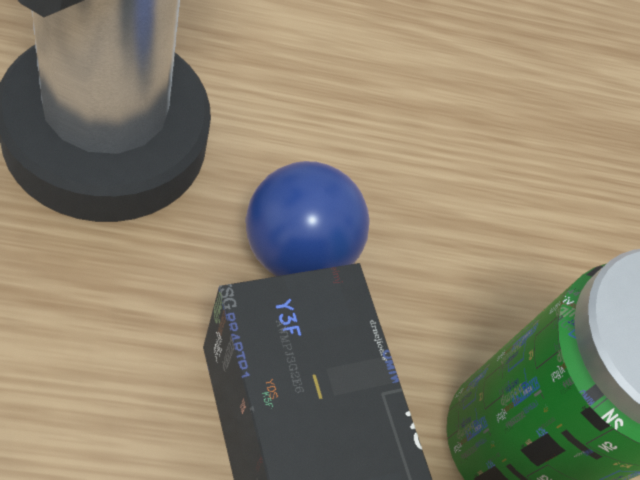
- Say the depth of the point at [299, 348].
a) 43.2 inches
b) 8.2 inches
c) 24.8 inches
d) 14.3 inches
- d
- which of the point at [77, 473] and the point at [2, 188] does the camera see from farther away
a) the point at [77, 473]
b) the point at [2, 188]
- b
- Need depth of the point at [376, 377] from the camera.
a) 23.6 inches
b) 14.3 inches
c) 38.8 inches
d) 8.7 inches
- b
- Okay, the point at [540, 342] versus the ball at [307, 219]: which one's closer to the camera?
a) the point at [540, 342]
b) the ball at [307, 219]
- a
